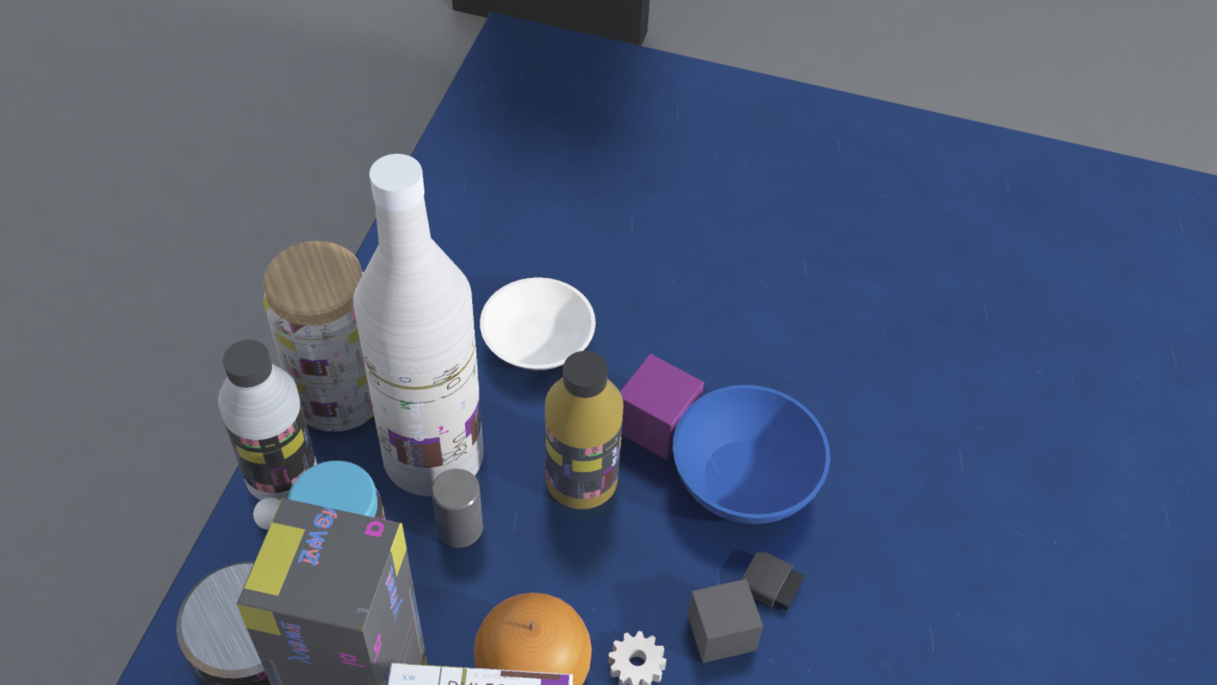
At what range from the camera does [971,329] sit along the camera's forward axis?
1.099 meters

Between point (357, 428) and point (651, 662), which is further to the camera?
point (357, 428)

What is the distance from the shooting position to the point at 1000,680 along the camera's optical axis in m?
0.914

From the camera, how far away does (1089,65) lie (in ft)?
7.271

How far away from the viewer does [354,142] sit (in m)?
2.051

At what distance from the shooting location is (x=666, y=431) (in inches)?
38.75

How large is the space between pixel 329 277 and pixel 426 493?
17.8 centimetres

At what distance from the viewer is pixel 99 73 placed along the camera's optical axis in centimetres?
212.6

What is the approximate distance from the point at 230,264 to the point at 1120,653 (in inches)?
53.42

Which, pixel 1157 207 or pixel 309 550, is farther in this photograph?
pixel 1157 207

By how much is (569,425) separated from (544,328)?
18.9 centimetres

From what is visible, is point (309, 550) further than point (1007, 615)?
No

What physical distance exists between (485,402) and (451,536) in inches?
5.09

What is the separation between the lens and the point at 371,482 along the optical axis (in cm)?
88.4

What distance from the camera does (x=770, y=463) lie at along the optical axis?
1.009 meters

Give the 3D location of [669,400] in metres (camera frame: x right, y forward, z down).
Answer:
(0.045, 0.988, 0.043)

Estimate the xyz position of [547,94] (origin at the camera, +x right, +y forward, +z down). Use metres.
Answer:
(-0.058, 1.253, -0.233)
